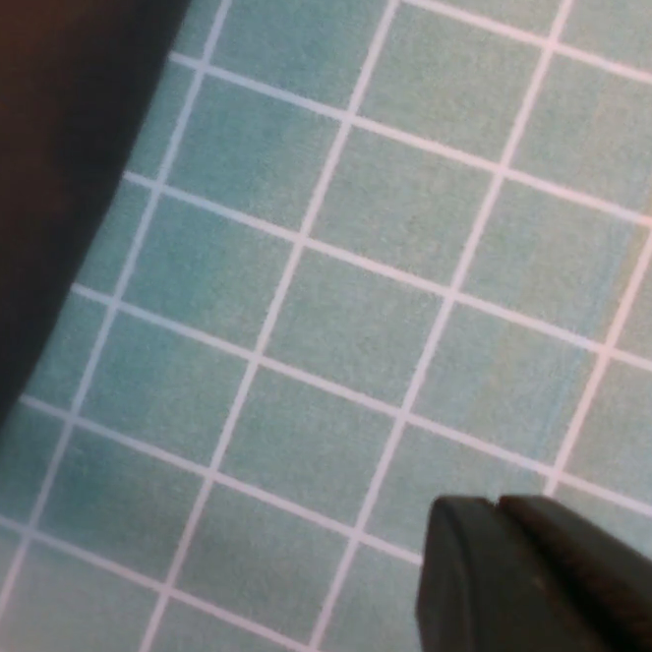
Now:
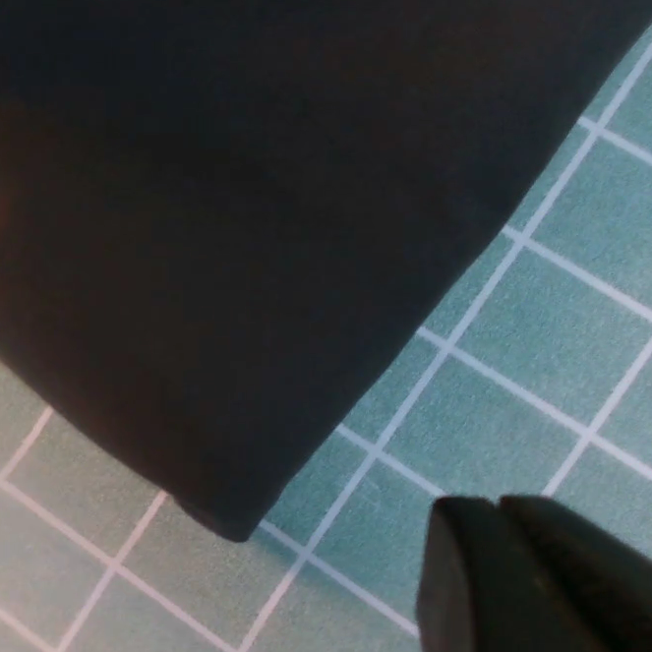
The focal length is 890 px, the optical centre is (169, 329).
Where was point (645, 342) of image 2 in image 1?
[287, 260]
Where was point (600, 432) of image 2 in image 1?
[265, 353]
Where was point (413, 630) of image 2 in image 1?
[143, 581]
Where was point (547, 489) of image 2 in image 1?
[231, 418]
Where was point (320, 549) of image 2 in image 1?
[42, 524]
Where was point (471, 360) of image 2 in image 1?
[138, 311]
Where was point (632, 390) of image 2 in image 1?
[285, 307]
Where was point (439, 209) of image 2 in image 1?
[64, 174]
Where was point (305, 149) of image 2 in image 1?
out of view
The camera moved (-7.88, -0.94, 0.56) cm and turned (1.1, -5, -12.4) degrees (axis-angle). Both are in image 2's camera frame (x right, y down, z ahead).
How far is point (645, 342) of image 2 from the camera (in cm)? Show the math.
Same point in image 1: (287, 260)
Lens distortion: small
With the camera's turn undone = (287, 260) rotated by (-1.1, 5, 12.4) degrees = (377, 312)
Parallax in x = 377 - 645 = -268 px
Pixels from centre = 377 - 169 = 208 px
Depth = (focal length · move right - pixels from centre · move ahead) / parallax = (890 · (-7.88) - 208 · 0.56) / (-268) = (-7013.2 - 116.48) / (-268) = -7129.68 / (-268) = 26.6 cm
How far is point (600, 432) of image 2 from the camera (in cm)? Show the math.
Same point in image 1: (265, 353)
Lens distortion: small
With the camera's turn undone = (265, 353) rotated by (-1.1, 5, 12.4) degrees = (335, 399)
Parallax in x = 335 - 600 = -265 px
Pixels from centre = 335 - 169 = 166 px
Depth = (focal length · move right - pixels from centre · move ahead) / parallax = (890 · (-7.88) - 166 · 0.56) / (-265) = (-7013.2 - 92.96) / (-265) = -7106.16 / (-265) = 26.8 cm
